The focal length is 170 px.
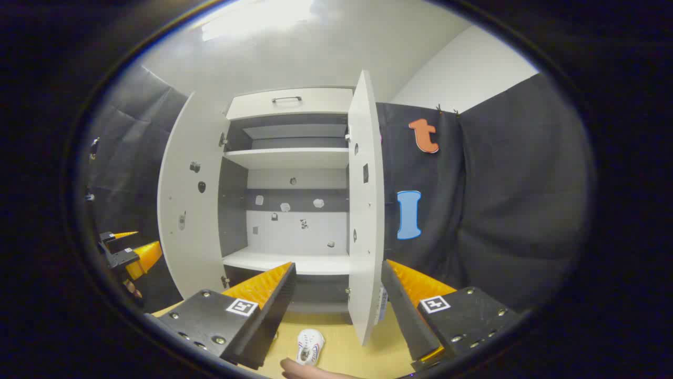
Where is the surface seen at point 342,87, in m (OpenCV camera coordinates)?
(0.019, -0.486, 0.561)

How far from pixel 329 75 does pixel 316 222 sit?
2041mm

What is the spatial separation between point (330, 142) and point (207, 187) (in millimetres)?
581

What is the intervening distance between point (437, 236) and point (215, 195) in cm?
113.5

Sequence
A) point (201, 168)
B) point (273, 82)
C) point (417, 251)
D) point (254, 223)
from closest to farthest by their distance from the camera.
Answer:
point (201, 168), point (254, 223), point (417, 251), point (273, 82)

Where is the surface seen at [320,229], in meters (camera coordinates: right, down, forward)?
(-0.078, 0.189, 0.764)

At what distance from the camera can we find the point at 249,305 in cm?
6.4

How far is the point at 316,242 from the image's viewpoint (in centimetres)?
75.6

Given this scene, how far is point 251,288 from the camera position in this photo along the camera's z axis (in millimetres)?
91

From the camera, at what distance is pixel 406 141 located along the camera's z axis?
928mm

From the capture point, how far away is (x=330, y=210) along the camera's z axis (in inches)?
30.59

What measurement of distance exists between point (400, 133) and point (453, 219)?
69.7 cm

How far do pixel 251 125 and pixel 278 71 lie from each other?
157.3cm

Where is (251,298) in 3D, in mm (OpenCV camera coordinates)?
(-57, 78, 79)

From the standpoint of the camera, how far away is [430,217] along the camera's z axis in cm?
88.0

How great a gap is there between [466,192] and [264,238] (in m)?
1.22

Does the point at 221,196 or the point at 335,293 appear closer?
the point at 221,196

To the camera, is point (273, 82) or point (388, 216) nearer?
point (388, 216)

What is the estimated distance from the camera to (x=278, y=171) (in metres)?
0.78

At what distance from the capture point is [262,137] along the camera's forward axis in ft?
2.40

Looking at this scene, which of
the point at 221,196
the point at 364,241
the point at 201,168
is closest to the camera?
the point at 364,241

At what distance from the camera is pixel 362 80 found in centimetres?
31.6
